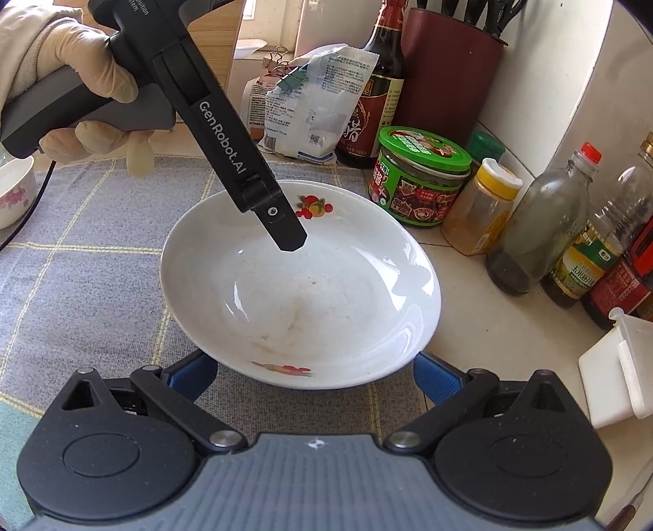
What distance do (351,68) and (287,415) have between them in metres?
0.333

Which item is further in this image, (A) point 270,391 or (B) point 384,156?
(B) point 384,156

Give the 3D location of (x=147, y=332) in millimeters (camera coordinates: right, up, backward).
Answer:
(-120, -39, -191)

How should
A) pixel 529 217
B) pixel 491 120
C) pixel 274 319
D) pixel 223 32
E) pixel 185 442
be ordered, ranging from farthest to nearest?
pixel 491 120 > pixel 223 32 > pixel 529 217 > pixel 274 319 > pixel 185 442

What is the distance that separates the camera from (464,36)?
0.233 metres

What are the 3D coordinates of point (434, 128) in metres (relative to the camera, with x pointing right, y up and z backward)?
(0.150, 0.188, -0.331)

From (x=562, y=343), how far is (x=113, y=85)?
1.412 ft

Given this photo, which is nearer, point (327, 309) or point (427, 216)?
point (327, 309)

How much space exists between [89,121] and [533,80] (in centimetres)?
40.0

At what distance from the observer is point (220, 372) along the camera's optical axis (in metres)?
0.182

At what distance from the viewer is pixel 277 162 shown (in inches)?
13.90

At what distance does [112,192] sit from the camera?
0.280 m

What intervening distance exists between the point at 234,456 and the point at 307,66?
358 mm

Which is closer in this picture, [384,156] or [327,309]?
[327,309]

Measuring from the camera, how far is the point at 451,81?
0.282 metres

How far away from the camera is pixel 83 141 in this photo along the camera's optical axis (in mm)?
118

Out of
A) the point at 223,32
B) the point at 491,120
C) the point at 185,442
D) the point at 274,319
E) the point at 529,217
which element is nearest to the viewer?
the point at 185,442

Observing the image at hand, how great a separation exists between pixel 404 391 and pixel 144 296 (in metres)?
0.205

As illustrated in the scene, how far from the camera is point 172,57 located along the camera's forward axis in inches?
3.58

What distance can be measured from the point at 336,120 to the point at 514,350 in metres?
0.304

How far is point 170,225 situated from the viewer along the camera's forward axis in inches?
10.24

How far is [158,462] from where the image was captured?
0.044m

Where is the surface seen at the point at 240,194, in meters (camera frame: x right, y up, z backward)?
(-0.033, 0.036, -0.127)
